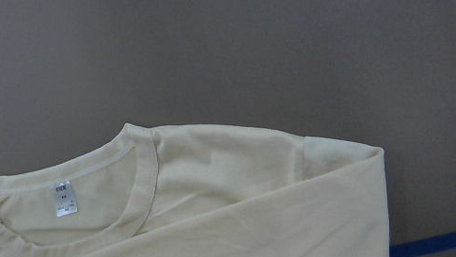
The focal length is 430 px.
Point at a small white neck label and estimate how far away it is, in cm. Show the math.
Location: (65, 201)
Opposite edges: (61, 182), (67, 214)
Size in the image = sqrt((67 - 61)**2 + (214 - 182)**2) = 33 px
Actual size ~ 2.6 cm
Distance from the camera = focal length * actual size / size in the image = 430 * 2.6 / 33 = 33.9 cm
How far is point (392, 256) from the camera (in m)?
0.284
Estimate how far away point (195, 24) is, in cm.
32.2
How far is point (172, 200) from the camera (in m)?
0.326
